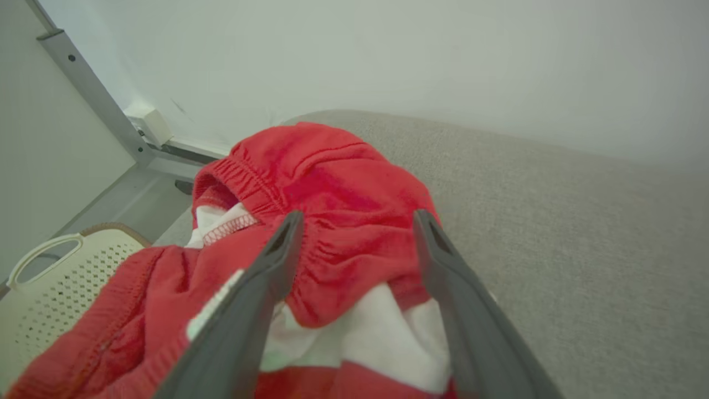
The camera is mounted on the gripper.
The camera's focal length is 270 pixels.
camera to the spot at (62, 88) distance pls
46.6 cm
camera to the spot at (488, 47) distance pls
30.0 cm
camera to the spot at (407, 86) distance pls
36.5 cm
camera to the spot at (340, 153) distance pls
16.2 cm
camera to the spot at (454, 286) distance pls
7.7 cm
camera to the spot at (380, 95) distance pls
38.7 cm
